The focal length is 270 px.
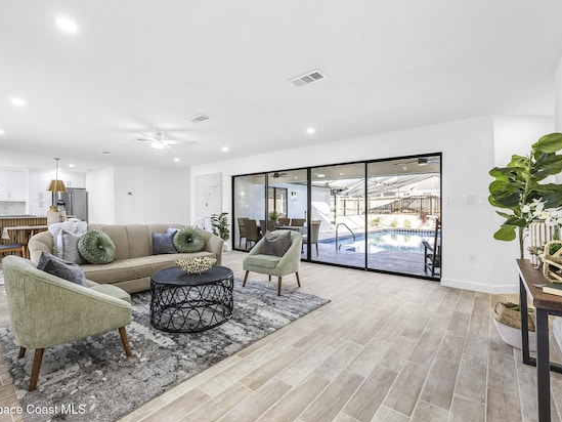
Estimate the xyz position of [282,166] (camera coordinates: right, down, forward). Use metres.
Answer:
(0.01, -1.06, 6.50)

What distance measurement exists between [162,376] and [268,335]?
3.25 ft

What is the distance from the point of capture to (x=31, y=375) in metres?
1.79

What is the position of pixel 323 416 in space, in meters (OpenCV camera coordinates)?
(0.25, 1.19, 1.60)

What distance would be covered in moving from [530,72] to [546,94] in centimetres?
81

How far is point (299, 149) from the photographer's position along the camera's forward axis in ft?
20.3

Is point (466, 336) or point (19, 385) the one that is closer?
point (19, 385)

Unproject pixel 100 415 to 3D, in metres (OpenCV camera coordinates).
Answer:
(-1.04, 1.17, 1.55)

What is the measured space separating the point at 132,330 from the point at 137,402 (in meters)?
1.11

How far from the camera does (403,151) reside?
475cm

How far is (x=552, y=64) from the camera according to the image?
105 inches

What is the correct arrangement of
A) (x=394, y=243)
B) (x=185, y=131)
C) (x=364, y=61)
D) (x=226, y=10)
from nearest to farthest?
1. (x=226, y=10)
2. (x=364, y=61)
3. (x=185, y=131)
4. (x=394, y=243)

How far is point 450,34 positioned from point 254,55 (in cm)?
160

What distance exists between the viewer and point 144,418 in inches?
60.7

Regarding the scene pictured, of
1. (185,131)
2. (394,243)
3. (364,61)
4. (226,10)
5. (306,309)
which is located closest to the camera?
(226,10)

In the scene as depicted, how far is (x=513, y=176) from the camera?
2451 mm

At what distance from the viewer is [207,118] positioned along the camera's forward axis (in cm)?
415

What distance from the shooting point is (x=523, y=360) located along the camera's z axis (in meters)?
2.17

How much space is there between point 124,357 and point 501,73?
438 cm

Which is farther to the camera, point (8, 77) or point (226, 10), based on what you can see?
point (8, 77)

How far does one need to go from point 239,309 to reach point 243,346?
83cm

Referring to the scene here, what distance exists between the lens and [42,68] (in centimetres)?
259

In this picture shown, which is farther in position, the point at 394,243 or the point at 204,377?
the point at 394,243
